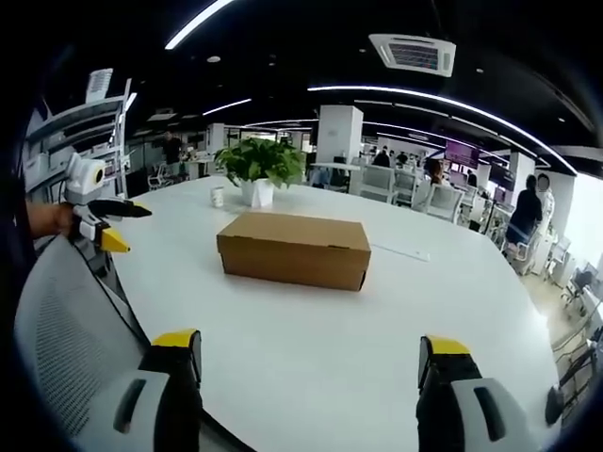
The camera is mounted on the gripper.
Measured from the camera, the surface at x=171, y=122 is 445 centimeters away.
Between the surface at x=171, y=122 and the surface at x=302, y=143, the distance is 457 centimeters.
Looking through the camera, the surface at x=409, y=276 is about 44 centimeters away.
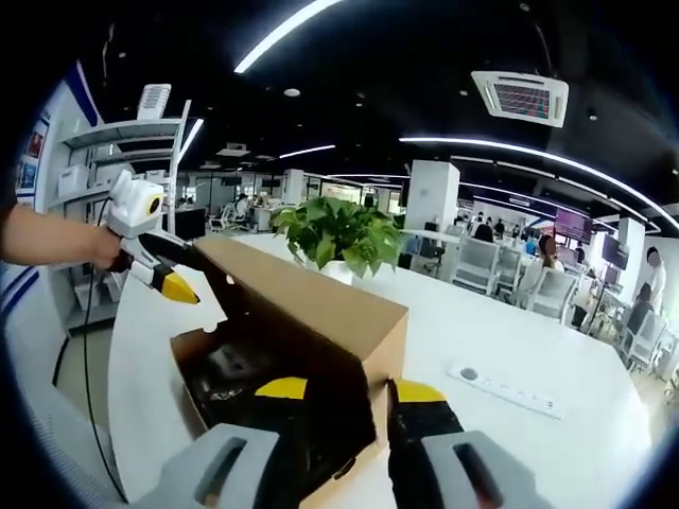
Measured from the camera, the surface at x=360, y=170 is 587 centimeters away.
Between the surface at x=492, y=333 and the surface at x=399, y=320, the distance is 61 centimeters.
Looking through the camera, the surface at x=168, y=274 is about 19 centimeters away.
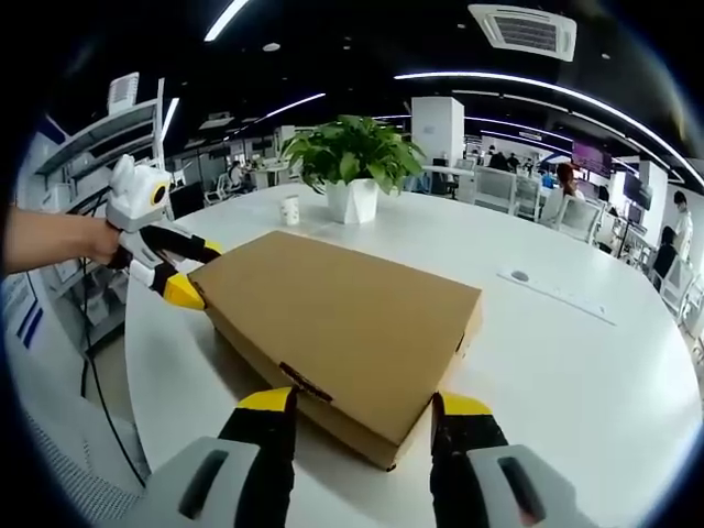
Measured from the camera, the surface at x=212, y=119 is 381 centimeters away.
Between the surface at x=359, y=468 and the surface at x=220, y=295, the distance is 18 centimeters.
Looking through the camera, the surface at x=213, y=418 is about 17 centimeters away.
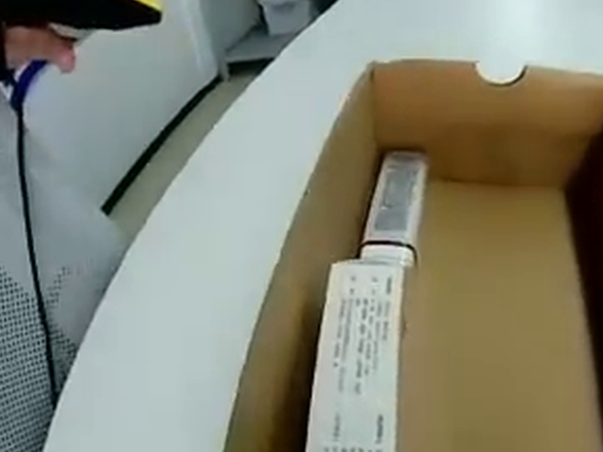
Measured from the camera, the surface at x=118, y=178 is 180 centimeters away.
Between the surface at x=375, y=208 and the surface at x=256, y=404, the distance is 14 centimeters.
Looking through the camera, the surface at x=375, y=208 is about 24 centimeters away.
